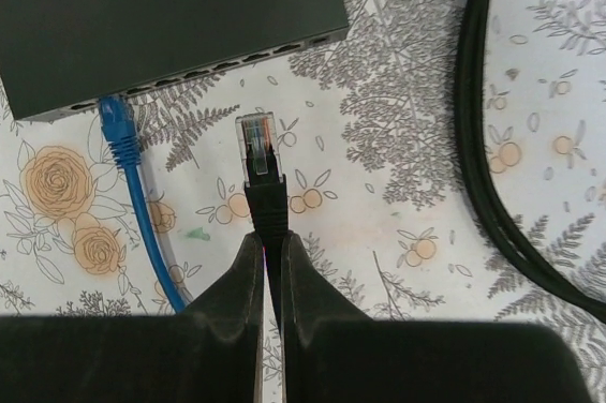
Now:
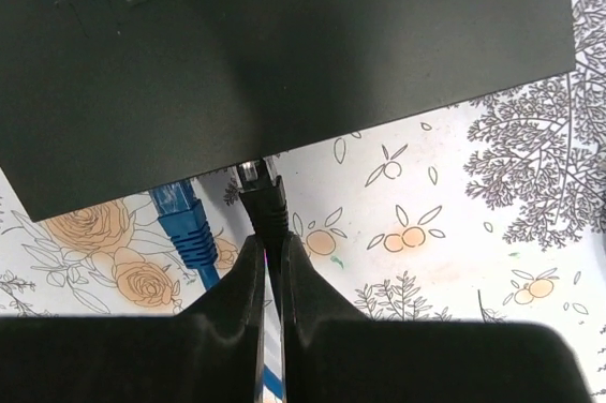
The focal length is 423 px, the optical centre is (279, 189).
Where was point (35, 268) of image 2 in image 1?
[10, 235]
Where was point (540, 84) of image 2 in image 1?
[382, 70]
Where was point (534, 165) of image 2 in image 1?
[393, 133]
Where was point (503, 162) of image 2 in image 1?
[370, 131]
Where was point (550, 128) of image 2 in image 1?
[397, 103]
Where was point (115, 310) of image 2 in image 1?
[68, 279]
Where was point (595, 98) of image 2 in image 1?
[422, 81]
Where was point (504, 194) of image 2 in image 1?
[376, 158]
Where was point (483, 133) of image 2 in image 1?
[350, 108]
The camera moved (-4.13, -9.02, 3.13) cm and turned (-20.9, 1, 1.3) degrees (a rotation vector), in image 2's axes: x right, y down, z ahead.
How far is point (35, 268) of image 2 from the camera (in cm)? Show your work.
In image 1: (10, 235)
Lens distortion: small
Corrected for the turn = (10, 235) rotated by (20.9, -1, -1.3) degrees = (-8, 84)
Shift in y = 84 - 268 = -184 px
Pixels from centre = 84 - 189 = -105 px
Depth = (focal length * move down - pixels from centre * move ahead) / shift = (423 * (-9.02) - (-105) * 3.13) / (-184) = (-3815.46 - (-328.65)) / (-184) = -3486.81 / (-184) = 19.0 cm
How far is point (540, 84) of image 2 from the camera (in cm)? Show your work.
In image 1: (382, 70)
Lens distortion: small
Corrected for the turn = (382, 70) rotated by (20.9, -1, -1.3) degrees = (389, -127)
Shift in y = -127 - 84 = -211 px
Pixels from centre = -127 - 189 = -316 px
Depth = (focal length * move down - pixels from centre * move ahead) / shift = (423 * (-9.02) - (-316) * 3.13) / (-211) = (-3815.46 - (-989.08)) / (-211) = -2826.38 / (-211) = 13.4 cm
